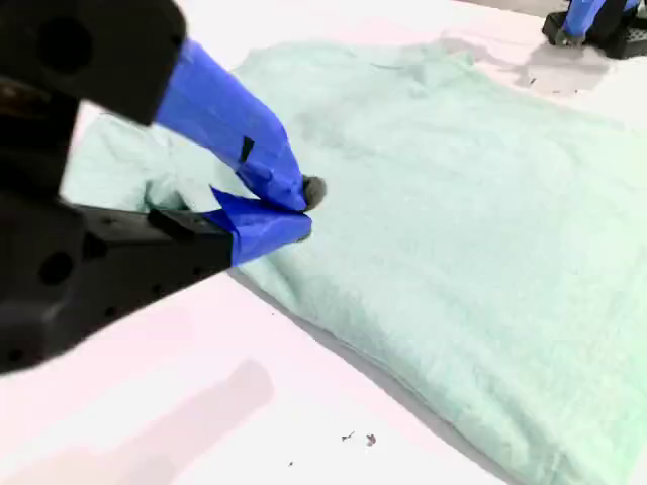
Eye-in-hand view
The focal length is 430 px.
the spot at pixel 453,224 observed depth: 20.8 cm
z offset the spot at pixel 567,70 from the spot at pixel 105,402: 24.0 cm
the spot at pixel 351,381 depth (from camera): 15.1 cm
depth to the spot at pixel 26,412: 13.5 cm
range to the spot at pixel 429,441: 13.7 cm
